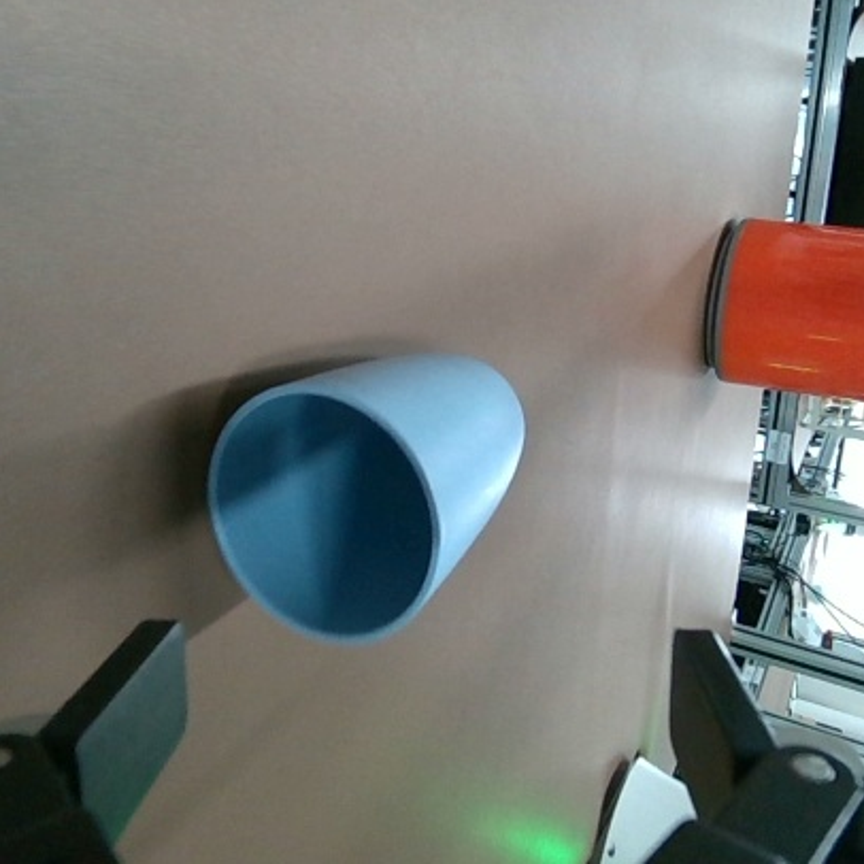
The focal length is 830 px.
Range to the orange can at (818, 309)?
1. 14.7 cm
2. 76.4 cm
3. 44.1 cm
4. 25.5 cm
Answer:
2
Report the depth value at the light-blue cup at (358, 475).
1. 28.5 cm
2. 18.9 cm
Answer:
1
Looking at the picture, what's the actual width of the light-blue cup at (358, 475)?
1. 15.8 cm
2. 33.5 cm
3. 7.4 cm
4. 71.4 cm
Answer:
3
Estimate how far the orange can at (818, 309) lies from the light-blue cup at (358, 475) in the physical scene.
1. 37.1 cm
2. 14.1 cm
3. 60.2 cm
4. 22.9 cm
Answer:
3
